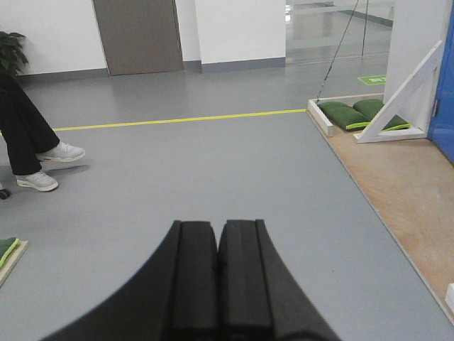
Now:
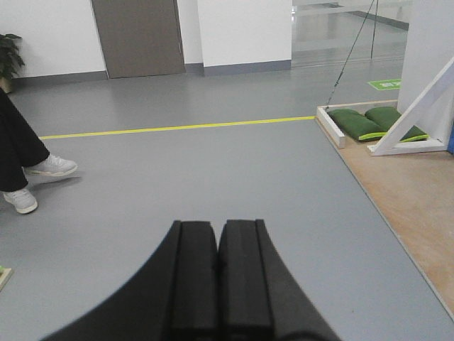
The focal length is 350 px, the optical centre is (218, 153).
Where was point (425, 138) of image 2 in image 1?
[407, 127]
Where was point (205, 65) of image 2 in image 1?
[203, 62]
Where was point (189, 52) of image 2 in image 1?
[188, 50]
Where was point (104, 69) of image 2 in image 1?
[105, 66]
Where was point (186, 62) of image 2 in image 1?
[184, 59]
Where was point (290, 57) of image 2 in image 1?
[284, 55]
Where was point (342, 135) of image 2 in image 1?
[330, 124]
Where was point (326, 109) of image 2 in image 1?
[317, 101]
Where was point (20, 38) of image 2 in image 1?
[24, 37]
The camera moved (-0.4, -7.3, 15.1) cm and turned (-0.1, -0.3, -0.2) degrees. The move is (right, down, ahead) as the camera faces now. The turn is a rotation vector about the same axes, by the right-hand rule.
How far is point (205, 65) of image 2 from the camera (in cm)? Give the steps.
Match in image 1: (203, 62)
Lens distortion: small
With the camera's turn undone = (203, 62) rotated by (0.1, 0.3, 0.2) degrees = (205, 61)
Parallax in y = 61 - 65 = -4 px, too small to triangulate
Depth ~ 375.8 cm
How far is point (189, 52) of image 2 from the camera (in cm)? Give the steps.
Match in image 1: (188, 50)
Lens distortion: small
With the camera's turn undone = (188, 50) rotated by (0.1, 0.3, 0.2) degrees = (190, 49)
Parallax in y = 49 - 52 = -3 px, too small to triangulate
Depth ~ 392.5 cm
